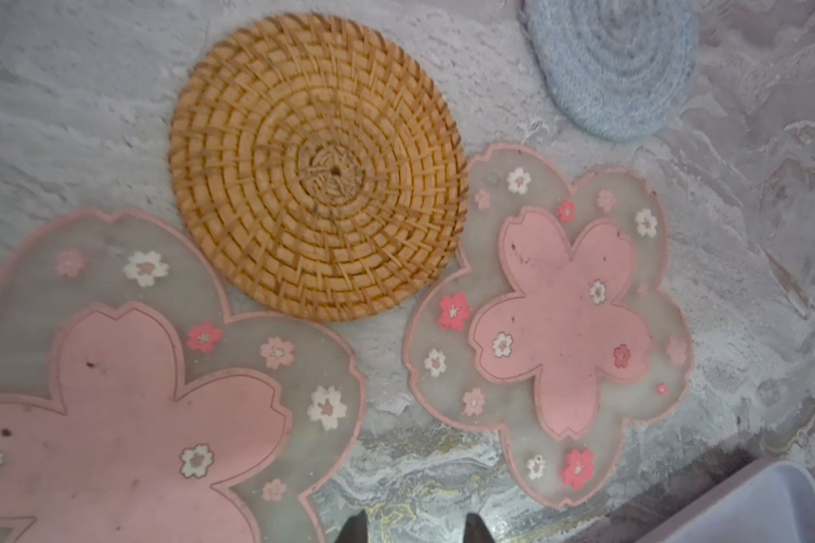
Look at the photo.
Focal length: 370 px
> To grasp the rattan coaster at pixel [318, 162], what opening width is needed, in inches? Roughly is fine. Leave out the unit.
4
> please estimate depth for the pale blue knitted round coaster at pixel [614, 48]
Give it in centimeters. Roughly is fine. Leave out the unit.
18
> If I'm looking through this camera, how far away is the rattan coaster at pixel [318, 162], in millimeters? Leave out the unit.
138
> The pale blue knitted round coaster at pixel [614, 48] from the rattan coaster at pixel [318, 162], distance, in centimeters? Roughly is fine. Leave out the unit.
16
